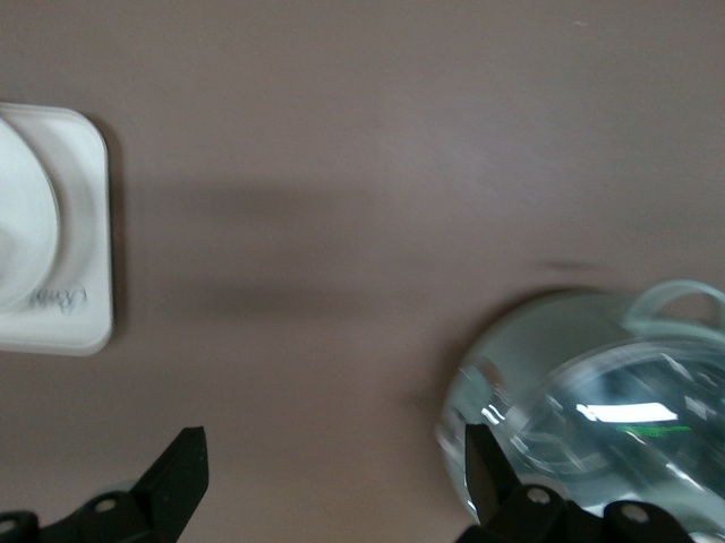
Operator: Is the plate near column 23, row 226 sitting left or right of the fingertips? Tell me briefly.
Robot: It's left for the plate near column 23, row 226.
Operator: How far forward must the end effector still travel before its fingertips draw even with the plate near column 23, row 226? Tell me briefly.
Robot: 0.250 m from the fingertips.
